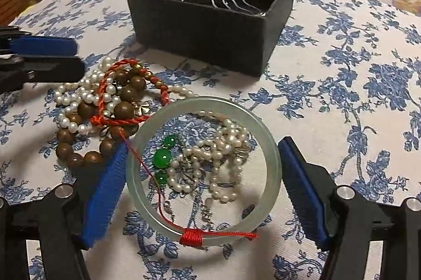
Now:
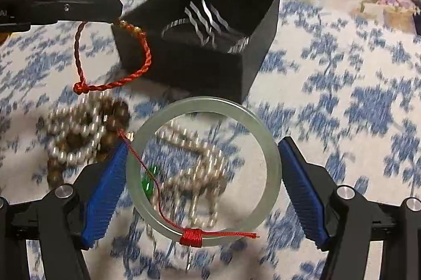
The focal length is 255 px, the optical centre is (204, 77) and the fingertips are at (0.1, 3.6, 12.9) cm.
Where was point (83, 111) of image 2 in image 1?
[96, 82]
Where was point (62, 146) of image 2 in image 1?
[73, 117]
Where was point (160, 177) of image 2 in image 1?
[178, 148]
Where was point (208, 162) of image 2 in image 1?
[229, 132]
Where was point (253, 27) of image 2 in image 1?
out of view
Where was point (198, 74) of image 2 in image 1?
[217, 43]
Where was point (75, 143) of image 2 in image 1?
[87, 113]
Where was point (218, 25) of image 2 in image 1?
[234, 0]
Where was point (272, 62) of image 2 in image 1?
[290, 36]
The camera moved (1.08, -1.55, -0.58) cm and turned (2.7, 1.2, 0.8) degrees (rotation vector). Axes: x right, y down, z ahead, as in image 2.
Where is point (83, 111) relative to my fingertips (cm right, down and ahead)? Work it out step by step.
In image 1: (96, 82)
Lens distortion: too large to triangulate
Depth ≈ 20.1 cm
Right of the camera ≈ -10.5 cm
Down from the camera ≈ 3.0 cm
Offset = (right, down, depth) - fingertips = (-10.5, 3.0, 20.1) - (0.1, 3.6, 12.9) = (-10.6, -0.6, 7.2) cm
Is that point where the fingertips would close? no
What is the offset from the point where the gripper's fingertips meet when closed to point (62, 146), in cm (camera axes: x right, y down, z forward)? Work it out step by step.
In image 1: (73, 117)
Lens distortion: too large to triangulate
Depth ≈ 17.6 cm
Right of the camera ≈ -11.4 cm
Down from the camera ≈ 5.6 cm
Offset = (right, down, depth) - fingertips = (-11.4, 5.6, 17.6) - (0.1, 3.6, 12.9) = (-11.5, 2.0, 4.7) cm
Is that point where the fingertips would close? no
